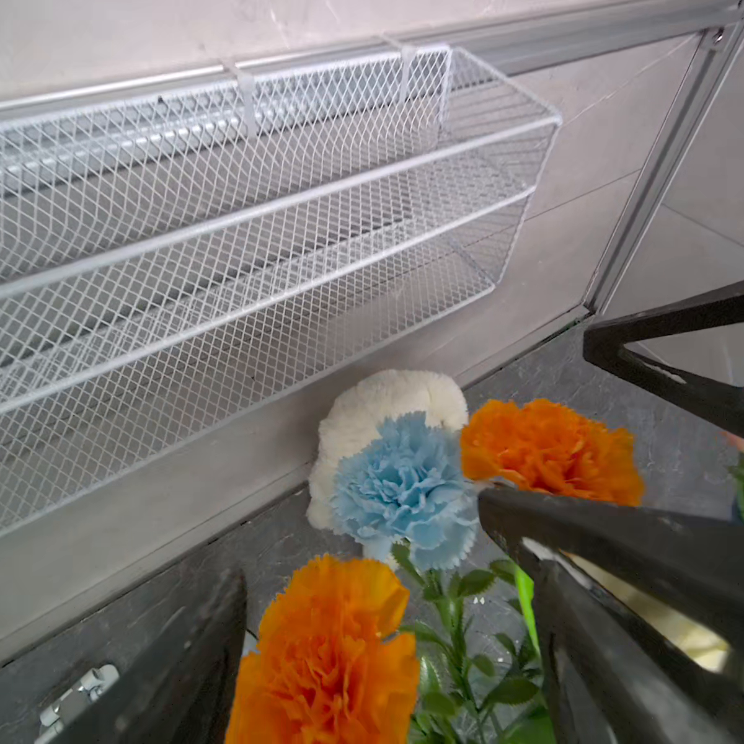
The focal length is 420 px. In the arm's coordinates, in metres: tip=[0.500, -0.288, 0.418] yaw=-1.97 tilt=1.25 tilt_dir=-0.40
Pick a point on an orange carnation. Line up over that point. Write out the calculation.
Orange carnation: pixel (330, 680)
Spot straight below the gripper: (387, 641)
Offset right in the picture ≈ -0.017 m
Offset up in the picture ≈ -0.009 m
Picture right, in the arm's axes = (cos(yaw), sin(yaw)) = (cos(-1.97), sin(-1.97)) = (-0.389, -0.921)
Picture up, in the arm's axes = (-sin(yaw), cos(yaw)) = (0.921, -0.389)
Move = offset right * picture right + offset up * picture up = -0.017 * (-0.389, -0.921) + (-0.009) * (0.921, -0.389) = (-0.002, 0.019) m
New position = tip + move = (0.500, -0.288) + (-0.002, 0.019) = (0.498, -0.269) m
Distance to move = sqrt((-0.002)^2 + 0.019^2) = 0.019 m
Already lined up (within 0.02 m)? 0.019 < 0.02, so yes
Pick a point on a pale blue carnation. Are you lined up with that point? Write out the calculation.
Pale blue carnation: pixel (404, 489)
Spot straight below the gripper: (387, 641)
Offset right in the picture ≈ 0.007 m
Offset up in the picture ≈ 0.048 m
Picture right, in the arm's axes = (cos(yaw), sin(yaw)) = (cos(-1.97), sin(-1.97)) = (-0.389, -0.921)
Picture up, in the arm's axes = (-sin(yaw), cos(yaw)) = (0.921, -0.389)
Move = offset right * picture right + offset up * picture up = 0.007 * (-0.389, -0.921) + 0.048 * (0.921, -0.389) = (0.041, -0.025) m
New position = tip + move = (0.500, -0.288) + (0.041, -0.025) = (0.541, -0.313) m
Distance to move = sqrt(0.041^2 + (-0.025)^2) = 0.048 m
Lined up (within 0.02 m)? 0.048 >= 0.02, so no
